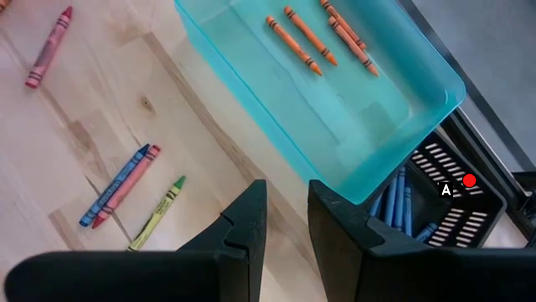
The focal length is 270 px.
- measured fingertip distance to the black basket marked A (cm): 26.6
